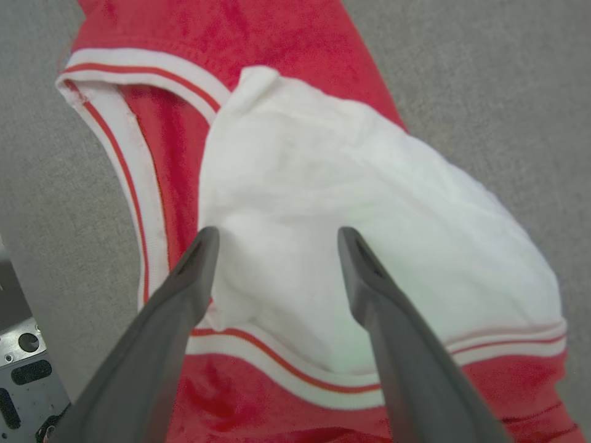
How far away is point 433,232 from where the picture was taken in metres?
0.131

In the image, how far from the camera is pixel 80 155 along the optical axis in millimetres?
144

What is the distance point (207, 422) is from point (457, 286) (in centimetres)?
13.5

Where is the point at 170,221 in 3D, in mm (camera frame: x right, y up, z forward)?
(-60, 0, 141)

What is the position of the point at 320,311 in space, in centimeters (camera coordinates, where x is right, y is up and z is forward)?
(1.1, -3.9, 13.1)

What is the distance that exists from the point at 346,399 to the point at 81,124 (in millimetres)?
186

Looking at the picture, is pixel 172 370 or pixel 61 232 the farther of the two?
pixel 61 232

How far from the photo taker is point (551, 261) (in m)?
0.146

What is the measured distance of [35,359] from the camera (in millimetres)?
367

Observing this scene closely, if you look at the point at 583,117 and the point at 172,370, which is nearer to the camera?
the point at 172,370

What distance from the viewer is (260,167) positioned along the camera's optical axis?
123 mm

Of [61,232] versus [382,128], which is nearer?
[382,128]

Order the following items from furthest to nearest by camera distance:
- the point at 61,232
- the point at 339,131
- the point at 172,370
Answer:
the point at 61,232 > the point at 339,131 > the point at 172,370

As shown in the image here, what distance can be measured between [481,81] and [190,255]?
0.149 metres

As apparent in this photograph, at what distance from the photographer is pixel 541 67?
5.63 inches

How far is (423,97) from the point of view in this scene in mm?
140

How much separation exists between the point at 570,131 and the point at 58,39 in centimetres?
25.8

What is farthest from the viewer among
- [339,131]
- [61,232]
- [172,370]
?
[61,232]

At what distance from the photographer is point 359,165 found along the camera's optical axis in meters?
0.128

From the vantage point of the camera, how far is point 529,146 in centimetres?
14.3

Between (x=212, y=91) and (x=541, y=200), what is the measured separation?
16.1 cm

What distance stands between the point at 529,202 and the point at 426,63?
81 millimetres

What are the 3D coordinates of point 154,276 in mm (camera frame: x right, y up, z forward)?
(-69, -27, 143)
